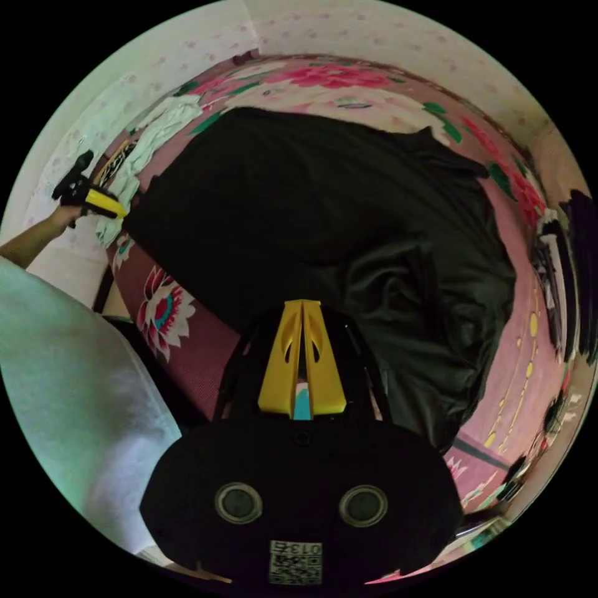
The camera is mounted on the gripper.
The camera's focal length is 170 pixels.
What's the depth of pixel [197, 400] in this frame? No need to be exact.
Its depth is about 8 in.
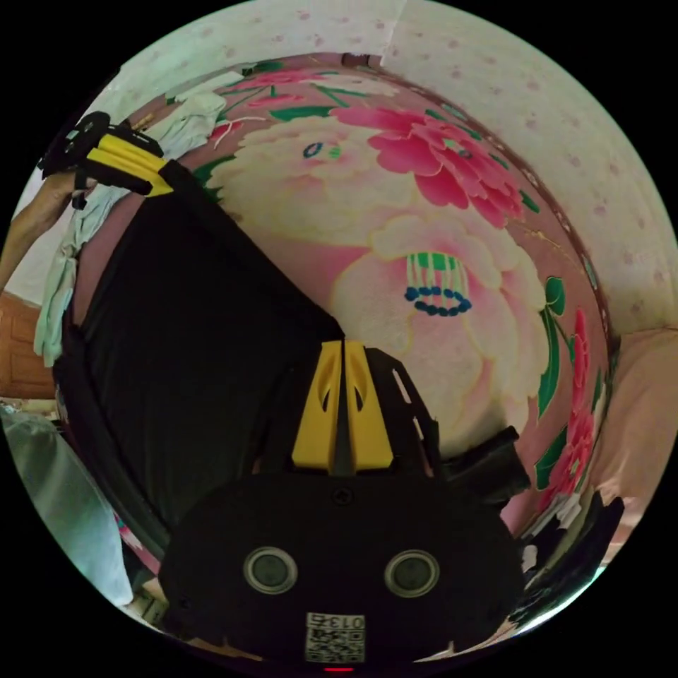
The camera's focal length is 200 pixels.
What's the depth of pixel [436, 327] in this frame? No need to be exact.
Its depth is about 8 in.
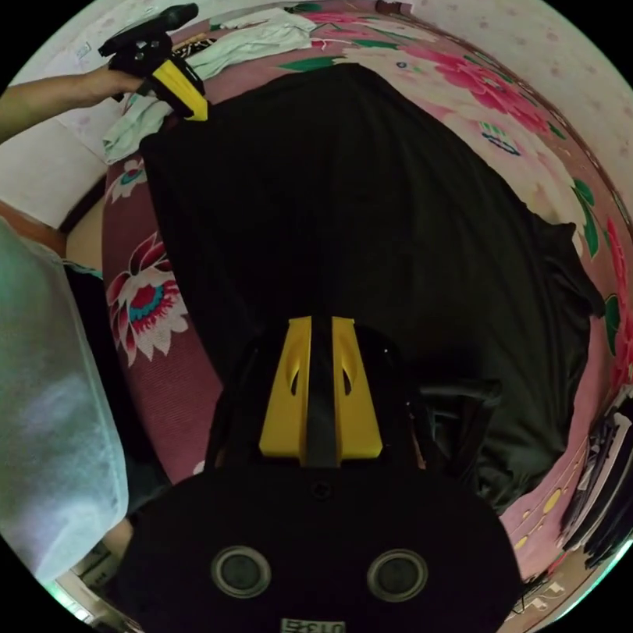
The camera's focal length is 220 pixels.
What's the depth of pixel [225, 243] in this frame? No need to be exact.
Its depth is about 7 in.
